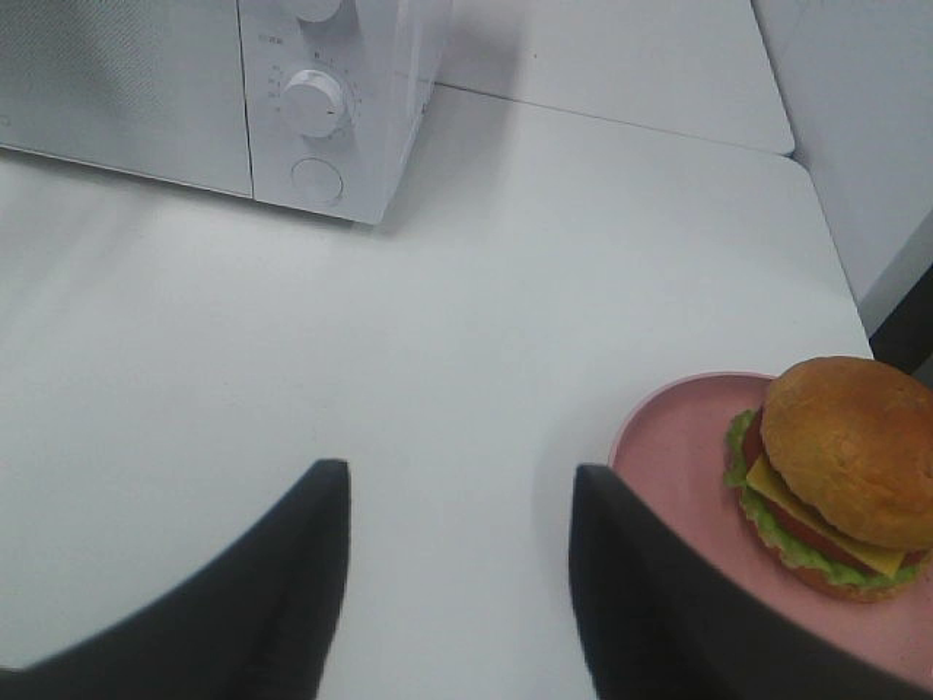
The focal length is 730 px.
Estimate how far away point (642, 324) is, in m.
0.497
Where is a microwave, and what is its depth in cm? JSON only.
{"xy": [286, 102], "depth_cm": 43.7}
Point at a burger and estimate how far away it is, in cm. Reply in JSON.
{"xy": [831, 463], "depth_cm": 36.3}
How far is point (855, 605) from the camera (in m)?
0.377
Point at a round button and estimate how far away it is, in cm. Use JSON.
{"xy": [315, 178], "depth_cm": 49.7}
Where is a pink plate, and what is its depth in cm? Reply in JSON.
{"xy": [668, 452], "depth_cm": 42.6}
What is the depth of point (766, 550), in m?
0.390
